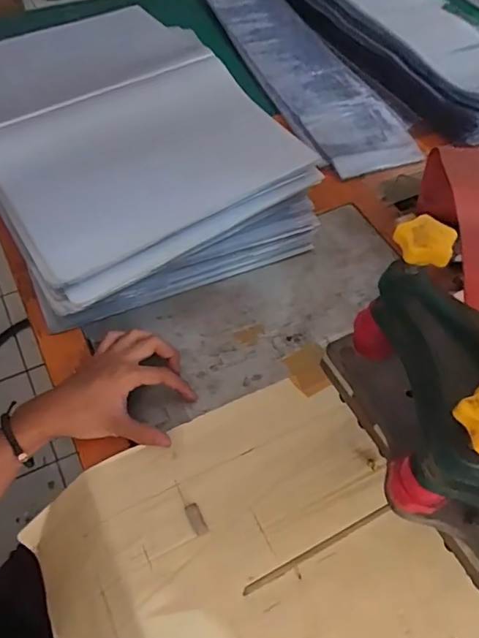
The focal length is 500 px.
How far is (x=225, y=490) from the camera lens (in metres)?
0.467

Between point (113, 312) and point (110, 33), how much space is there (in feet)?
1.497

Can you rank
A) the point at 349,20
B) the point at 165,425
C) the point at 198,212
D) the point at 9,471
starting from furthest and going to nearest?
the point at 349,20 → the point at 198,212 → the point at 165,425 → the point at 9,471

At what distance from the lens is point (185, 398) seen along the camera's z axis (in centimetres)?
51.5

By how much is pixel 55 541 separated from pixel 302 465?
24.9cm

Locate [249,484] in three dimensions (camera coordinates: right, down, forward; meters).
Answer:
(0.010, 0.157, 0.471)

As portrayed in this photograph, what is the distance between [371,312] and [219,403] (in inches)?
7.95

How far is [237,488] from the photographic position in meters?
0.468

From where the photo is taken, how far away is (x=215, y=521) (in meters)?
0.451

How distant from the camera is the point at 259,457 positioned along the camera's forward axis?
1.590ft

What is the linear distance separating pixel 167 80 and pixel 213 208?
21.9 cm

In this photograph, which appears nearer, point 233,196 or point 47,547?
point 47,547

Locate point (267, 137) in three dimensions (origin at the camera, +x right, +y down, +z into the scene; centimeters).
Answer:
(3.3, -21.5, 60.8)

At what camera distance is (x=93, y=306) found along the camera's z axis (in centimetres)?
56.1

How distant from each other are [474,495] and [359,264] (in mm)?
403

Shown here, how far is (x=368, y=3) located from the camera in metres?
0.973

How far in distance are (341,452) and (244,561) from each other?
0.138m

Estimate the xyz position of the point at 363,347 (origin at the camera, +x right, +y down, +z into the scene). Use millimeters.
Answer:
(100, 23, 407)

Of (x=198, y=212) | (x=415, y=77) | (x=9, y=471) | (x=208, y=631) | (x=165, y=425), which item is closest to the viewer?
(x=208, y=631)

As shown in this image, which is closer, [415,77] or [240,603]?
[240,603]

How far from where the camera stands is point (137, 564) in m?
0.425

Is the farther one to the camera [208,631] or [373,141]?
[373,141]

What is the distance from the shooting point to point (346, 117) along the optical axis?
791 millimetres
